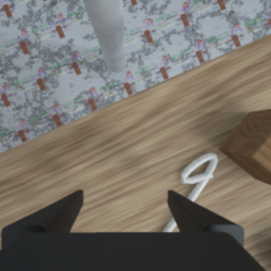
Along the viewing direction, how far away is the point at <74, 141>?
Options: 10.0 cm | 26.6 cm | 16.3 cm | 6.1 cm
16.3 cm

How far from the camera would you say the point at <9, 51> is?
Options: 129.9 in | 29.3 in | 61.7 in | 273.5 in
29.3 in

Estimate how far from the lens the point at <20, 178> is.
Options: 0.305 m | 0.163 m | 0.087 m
0.163 m

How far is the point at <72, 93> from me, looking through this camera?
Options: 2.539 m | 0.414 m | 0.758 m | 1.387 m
0.758 m

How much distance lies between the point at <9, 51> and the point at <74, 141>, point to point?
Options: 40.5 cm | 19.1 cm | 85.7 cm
85.7 cm

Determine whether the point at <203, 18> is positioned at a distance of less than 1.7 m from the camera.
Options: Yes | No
Yes

